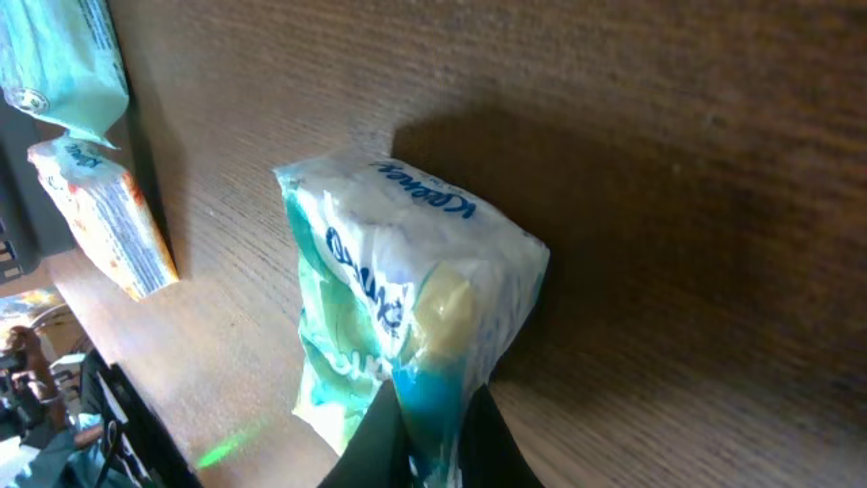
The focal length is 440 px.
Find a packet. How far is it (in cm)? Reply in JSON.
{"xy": [91, 189], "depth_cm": 18.9}
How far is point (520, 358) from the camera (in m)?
0.093
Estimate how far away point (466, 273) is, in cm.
6.8
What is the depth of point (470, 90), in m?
0.081
